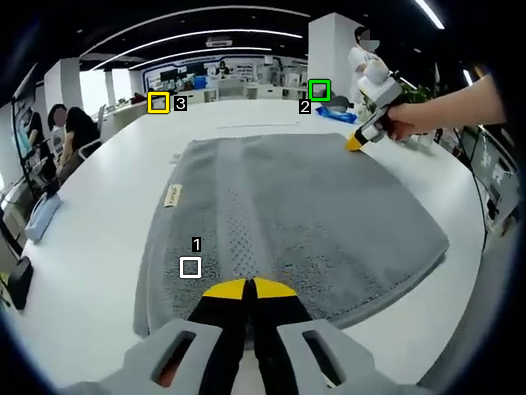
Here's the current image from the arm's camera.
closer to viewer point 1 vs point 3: point 1
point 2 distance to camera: 282.3 centimeters
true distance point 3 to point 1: 280.8 centimeters
